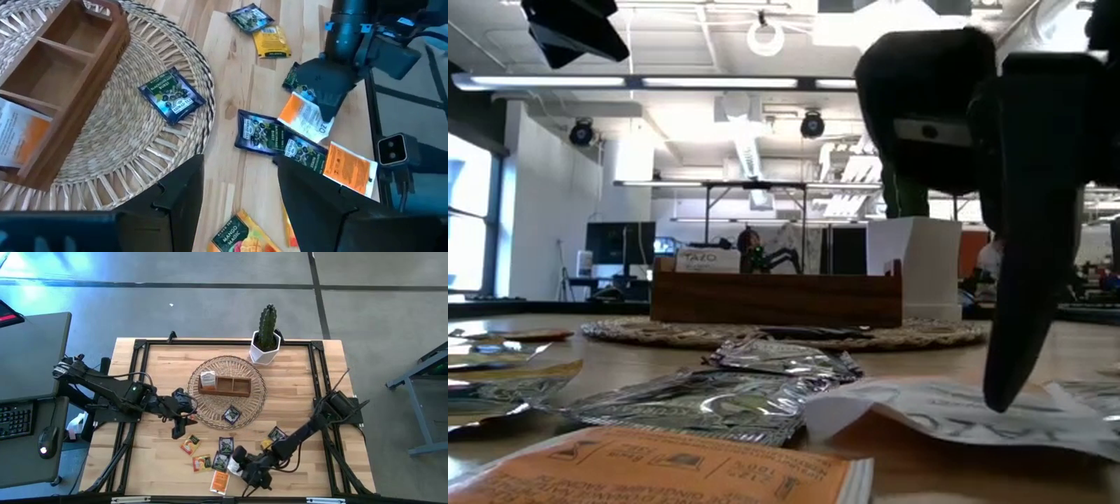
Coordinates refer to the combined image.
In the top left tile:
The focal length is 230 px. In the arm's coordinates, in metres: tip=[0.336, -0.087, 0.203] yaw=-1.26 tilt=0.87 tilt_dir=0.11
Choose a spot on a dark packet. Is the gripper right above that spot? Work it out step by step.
Dark packet: at (171, 95)
Going straight down, the gripper lands at: (198, 216)
Gap right in the image ~ -0.050 m
Gap up in the image ~ 0.160 m
Image right, in the arm's axes = (cos(yaw), sin(yaw)) = (cos(-1.26), sin(-1.26)) = (0.306, -0.952)
Image up, in the arm's axes = (-sin(yaw), cos(yaw)) = (0.952, 0.306)
Move = gap right * image right + gap up * image up = -0.050 * (0.306, -0.952) + 0.160 * (0.952, 0.306) = (0.137, 0.097) m
New position = tip + move = (0.336, -0.087) + (0.137, 0.097) = (0.473, 0.010) m
Distance to move = sqrt(0.137**2 + 0.097**2) = 0.168 m
Lined up (within 0.02 m)? 0.168 >= 0.02, so no
